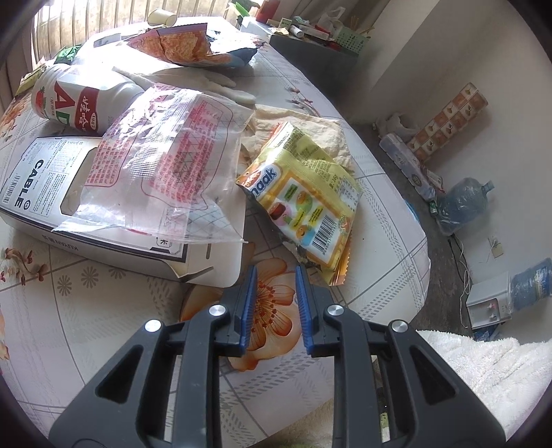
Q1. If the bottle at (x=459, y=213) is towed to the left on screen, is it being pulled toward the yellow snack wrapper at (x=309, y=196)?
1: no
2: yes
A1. 2: yes

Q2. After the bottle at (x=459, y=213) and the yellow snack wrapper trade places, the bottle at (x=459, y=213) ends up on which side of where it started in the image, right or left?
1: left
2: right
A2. 1: left

